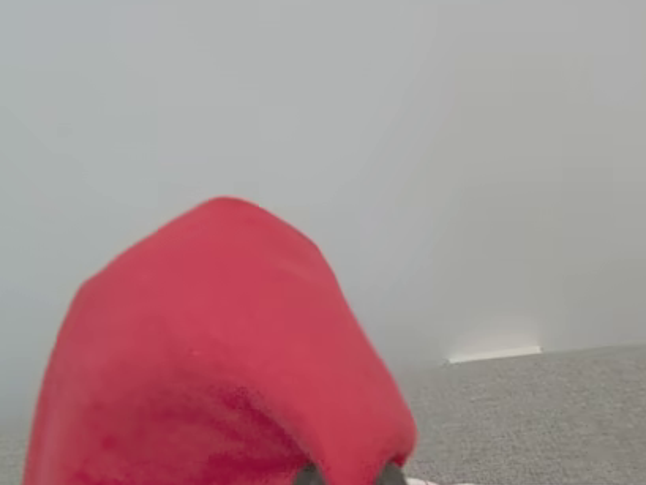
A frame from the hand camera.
Weighing the surface at column 450, row 149 against the surface at column 488, row 477 for camera distance, the nearer is the surface at column 488, row 477.
The direct distance between the surface at column 334, row 65 and the surface at column 450, row 149 works out to 10 centimetres.
The surface at column 93, row 149 is at a depth of 54 centimetres.
From the lens, the surface at column 563, row 413 is about 36 centimetres away.
